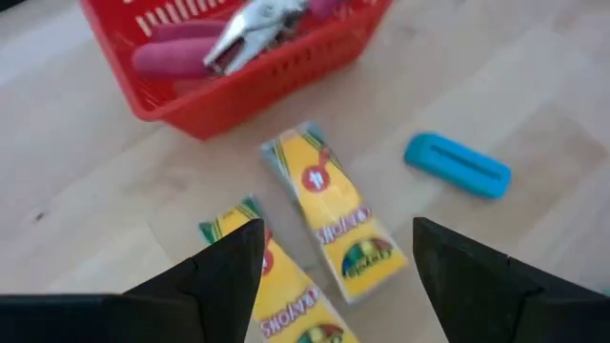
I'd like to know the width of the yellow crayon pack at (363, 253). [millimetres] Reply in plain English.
To fit around the yellow crayon pack at (363, 253), the fingers should spread 30 mm.
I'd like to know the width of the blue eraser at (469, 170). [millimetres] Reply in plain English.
To fit around the blue eraser at (469, 170), the fingers should spread 22 mm.
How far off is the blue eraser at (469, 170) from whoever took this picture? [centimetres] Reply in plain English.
The blue eraser at (469, 170) has a depth from the camera of 17.3 cm.
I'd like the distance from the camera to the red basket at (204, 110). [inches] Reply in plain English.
Measured from the camera, the red basket at (204, 110) is 6.2 in away.
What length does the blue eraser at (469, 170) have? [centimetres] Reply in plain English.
The actual length of the blue eraser at (469, 170) is close to 5.8 cm.
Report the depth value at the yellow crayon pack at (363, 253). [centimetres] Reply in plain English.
The yellow crayon pack at (363, 253) sits 15.1 cm from the camera.
